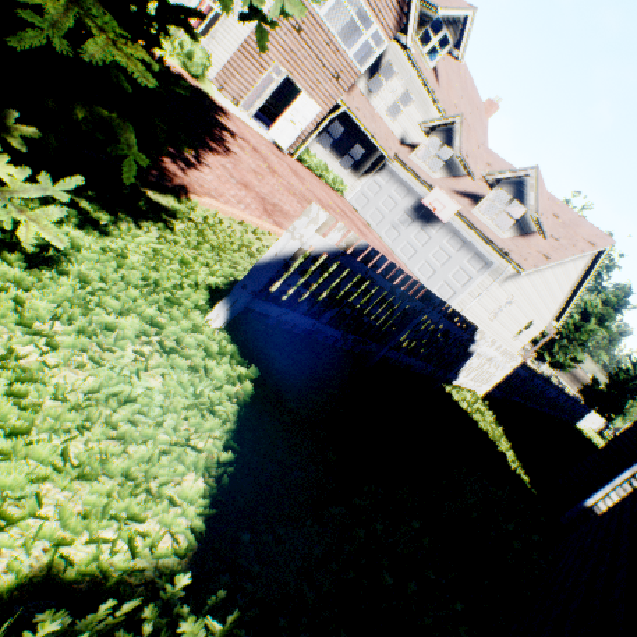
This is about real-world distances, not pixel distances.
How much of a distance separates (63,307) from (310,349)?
2.37 metres

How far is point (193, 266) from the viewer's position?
4.97m

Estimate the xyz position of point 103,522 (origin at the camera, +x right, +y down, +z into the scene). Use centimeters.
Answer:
(-101, 97, 230)

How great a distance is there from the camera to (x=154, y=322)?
3525mm

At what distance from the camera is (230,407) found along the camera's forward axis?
3.43m

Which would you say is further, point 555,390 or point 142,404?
point 555,390

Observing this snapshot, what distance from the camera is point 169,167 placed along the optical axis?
8.12 meters

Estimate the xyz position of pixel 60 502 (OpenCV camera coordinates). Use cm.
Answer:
(-121, 87, 229)

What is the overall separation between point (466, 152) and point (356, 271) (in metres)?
19.5

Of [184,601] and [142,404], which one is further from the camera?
[142,404]

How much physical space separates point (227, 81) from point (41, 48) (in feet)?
46.6

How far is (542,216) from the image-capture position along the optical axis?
61.1 ft

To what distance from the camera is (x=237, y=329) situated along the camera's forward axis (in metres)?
4.04

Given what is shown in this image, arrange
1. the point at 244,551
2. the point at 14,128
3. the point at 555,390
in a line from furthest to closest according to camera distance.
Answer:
the point at 555,390 > the point at 14,128 > the point at 244,551

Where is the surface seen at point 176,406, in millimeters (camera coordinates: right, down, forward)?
(-949, 586, 3166)

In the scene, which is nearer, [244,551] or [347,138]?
[244,551]

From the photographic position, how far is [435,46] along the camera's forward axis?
67.2 ft

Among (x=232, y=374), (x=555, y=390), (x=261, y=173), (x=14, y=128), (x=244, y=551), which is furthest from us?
(x=555, y=390)

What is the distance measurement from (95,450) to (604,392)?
5595 centimetres

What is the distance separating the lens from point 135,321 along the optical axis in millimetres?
3372

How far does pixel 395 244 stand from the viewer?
21.7m

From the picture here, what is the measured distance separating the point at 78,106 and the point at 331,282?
8.99ft

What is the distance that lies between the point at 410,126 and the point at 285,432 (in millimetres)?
23090
